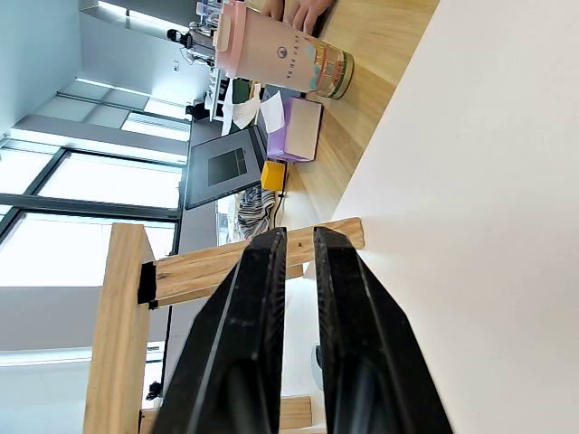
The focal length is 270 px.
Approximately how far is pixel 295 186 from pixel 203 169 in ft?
1.386

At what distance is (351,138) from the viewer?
389 millimetres

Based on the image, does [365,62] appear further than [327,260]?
Yes

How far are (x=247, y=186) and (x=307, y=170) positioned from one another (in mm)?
281

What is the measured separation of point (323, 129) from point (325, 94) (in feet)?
0.201

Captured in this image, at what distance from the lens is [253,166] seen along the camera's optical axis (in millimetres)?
811

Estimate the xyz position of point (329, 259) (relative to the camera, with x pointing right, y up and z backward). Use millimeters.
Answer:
(9, -9, -73)

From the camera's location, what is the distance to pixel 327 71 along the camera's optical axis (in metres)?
0.394

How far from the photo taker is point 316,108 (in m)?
0.492

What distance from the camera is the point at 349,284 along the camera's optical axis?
0.215 feet

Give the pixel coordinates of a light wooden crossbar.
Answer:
(199, 268)

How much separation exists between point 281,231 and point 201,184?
31.22 inches

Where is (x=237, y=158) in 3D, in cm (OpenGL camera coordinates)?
(-18.0, 21.1, -86.0)

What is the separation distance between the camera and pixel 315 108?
1.611 ft

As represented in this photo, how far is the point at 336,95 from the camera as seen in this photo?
1.401 ft

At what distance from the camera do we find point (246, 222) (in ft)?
2.631
